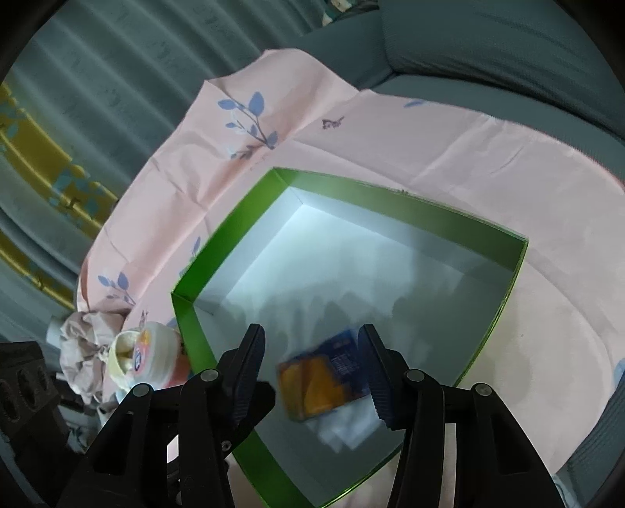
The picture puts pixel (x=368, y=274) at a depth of 21 centimeters.
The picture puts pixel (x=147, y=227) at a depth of 50 centimeters.
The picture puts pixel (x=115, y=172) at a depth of 70 centimeters.
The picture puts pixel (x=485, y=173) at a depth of 20 centimeters.
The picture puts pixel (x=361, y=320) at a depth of 20 centimeters.
